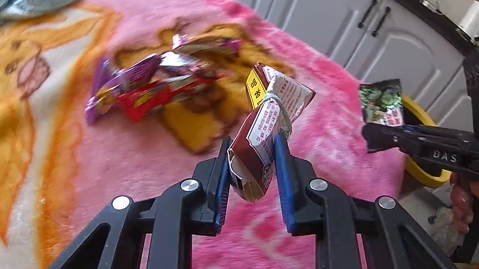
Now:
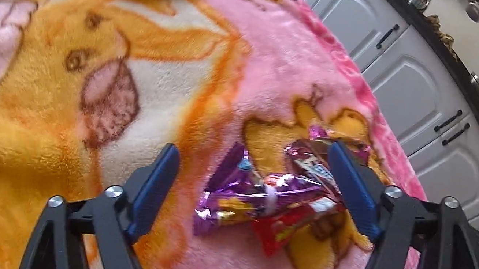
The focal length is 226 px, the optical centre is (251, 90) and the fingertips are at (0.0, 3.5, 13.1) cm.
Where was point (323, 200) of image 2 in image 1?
[179, 77]
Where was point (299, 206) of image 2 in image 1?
[153, 82]
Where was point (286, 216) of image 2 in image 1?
[140, 89]
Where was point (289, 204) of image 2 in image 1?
[140, 80]
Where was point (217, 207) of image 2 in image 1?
[94, 100]
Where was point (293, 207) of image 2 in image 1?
[147, 83]
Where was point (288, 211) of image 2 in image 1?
[142, 85]
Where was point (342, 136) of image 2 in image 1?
[202, 37]
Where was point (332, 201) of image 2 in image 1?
[188, 75]
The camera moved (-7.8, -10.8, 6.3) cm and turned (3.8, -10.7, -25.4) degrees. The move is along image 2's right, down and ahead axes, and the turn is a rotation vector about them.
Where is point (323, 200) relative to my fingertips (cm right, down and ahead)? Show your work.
Same point in image 1: (179, 77)
Lens distortion: too large to triangulate
Depth: about 15.4 cm
Right of the camera: about 5.6 cm
Down from the camera: about 8.6 cm
Offset = (right, down, depth) - fingertips = (5.6, 8.6, 15.4) - (0.0, 3.5, 13.1) = (5.6, 5.1, 2.3) cm
Between the fingers? no
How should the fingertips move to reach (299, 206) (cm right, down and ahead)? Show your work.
Same point in image 1: (153, 82)
Lens distortion: too large to triangulate
Depth: about 14.1 cm
Right of the camera: about 3.4 cm
Down from the camera: about 8.2 cm
Offset = (right, down, depth) - fingertips = (3.4, 8.2, 14.1) - (0.0, 3.5, 13.1) = (3.4, 4.7, 1.0) cm
Between the fingers? no
